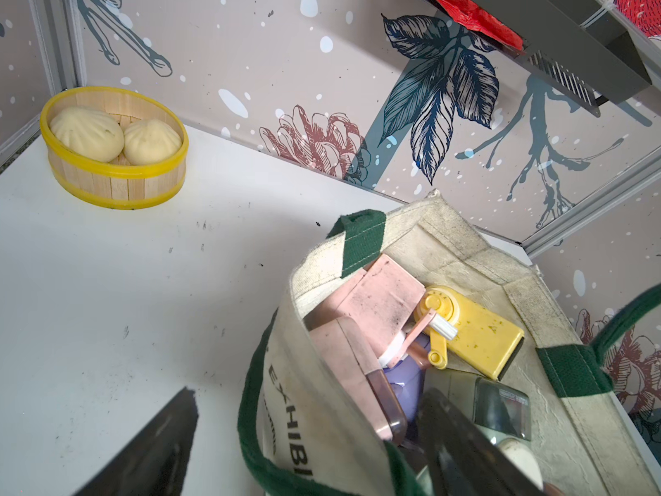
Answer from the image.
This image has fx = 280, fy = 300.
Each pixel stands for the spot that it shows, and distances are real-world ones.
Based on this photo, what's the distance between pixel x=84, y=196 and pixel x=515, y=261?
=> Around 18.5 inches
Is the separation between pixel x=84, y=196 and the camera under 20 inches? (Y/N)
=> Y
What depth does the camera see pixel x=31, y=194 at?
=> Around 11.7 inches
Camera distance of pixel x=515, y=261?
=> Around 9.7 inches
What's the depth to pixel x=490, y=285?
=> Around 10.8 inches
